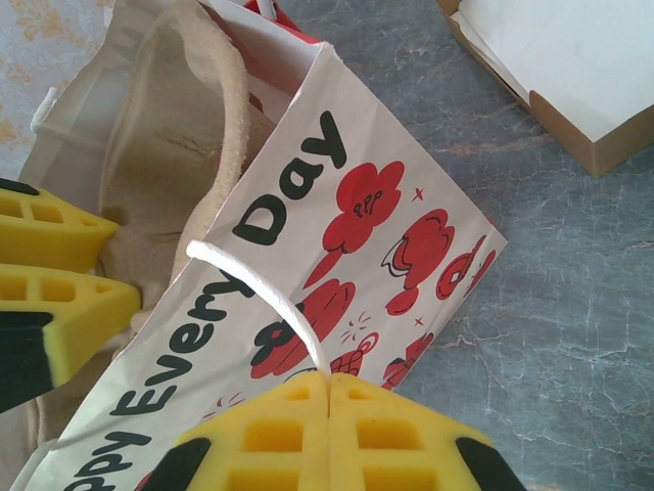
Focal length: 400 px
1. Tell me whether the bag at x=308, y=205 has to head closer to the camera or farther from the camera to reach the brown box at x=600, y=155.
farther
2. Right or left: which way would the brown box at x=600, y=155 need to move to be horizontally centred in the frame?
left
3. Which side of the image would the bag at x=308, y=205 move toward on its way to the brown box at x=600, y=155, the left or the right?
right
